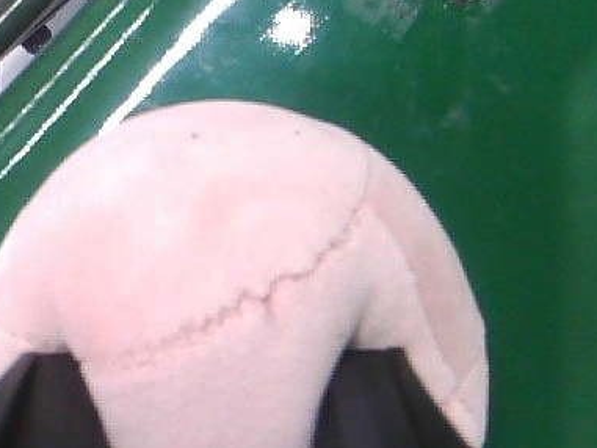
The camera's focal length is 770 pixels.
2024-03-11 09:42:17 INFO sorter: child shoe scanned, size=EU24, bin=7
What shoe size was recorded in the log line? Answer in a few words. EU24
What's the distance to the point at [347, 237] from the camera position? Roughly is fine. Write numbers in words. Ten centimetres
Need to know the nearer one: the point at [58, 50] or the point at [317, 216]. The point at [317, 216]
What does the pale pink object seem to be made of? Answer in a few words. Soft, stitched fabric
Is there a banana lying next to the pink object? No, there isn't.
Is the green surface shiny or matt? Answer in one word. Shiny
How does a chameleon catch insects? It shoots out its long, sticky tongue to grab them.
